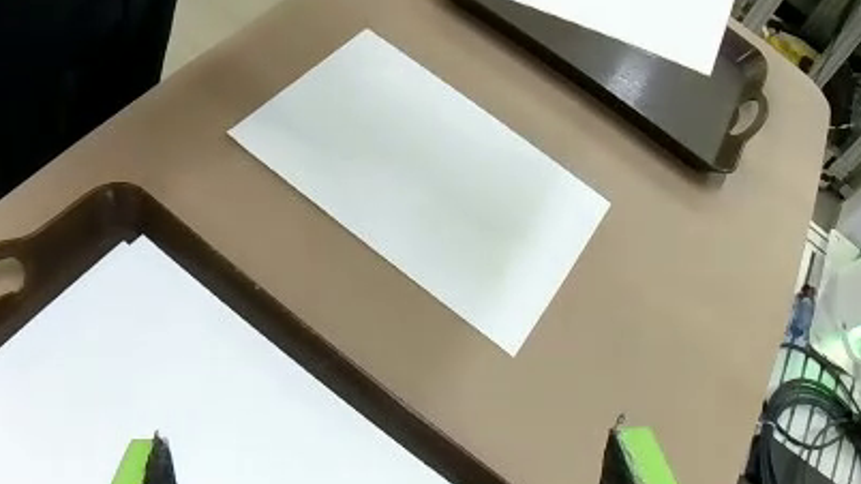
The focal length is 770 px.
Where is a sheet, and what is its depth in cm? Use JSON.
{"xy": [455, 198], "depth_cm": 66.2}
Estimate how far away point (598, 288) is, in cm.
64.8
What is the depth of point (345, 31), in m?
0.751
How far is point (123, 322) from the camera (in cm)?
51.0
